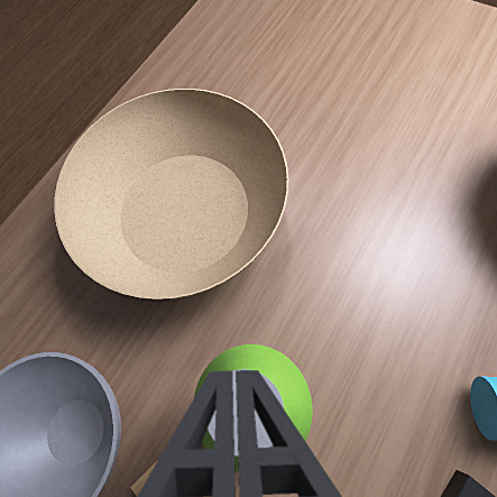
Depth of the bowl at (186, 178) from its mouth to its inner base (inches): 2.3 inches
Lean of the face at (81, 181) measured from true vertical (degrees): 27°
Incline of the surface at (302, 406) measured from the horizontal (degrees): 65°
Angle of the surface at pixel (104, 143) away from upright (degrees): 27°
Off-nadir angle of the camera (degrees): 20°
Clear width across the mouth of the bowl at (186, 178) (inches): 7.9 inches
